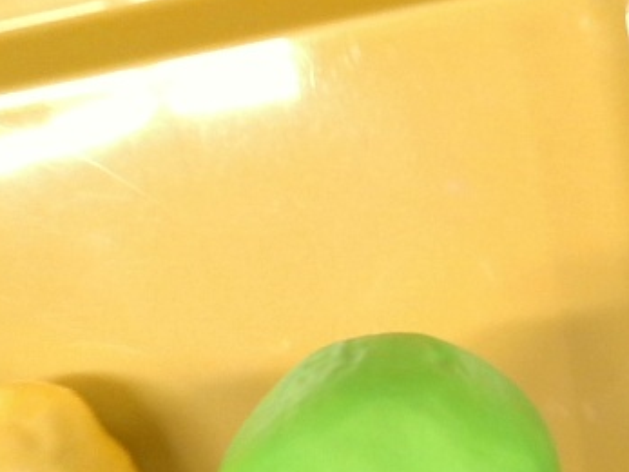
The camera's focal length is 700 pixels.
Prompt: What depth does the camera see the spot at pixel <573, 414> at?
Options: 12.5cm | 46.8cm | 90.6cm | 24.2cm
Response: 24.2cm

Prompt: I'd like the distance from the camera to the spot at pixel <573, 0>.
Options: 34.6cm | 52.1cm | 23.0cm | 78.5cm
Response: 23.0cm

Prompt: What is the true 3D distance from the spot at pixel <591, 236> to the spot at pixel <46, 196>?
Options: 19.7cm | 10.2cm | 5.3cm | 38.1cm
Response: 19.7cm

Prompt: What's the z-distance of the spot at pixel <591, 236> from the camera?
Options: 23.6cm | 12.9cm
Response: 23.6cm

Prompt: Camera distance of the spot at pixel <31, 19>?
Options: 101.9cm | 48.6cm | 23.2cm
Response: 23.2cm

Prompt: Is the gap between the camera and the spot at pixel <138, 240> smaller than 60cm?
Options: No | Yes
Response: Yes

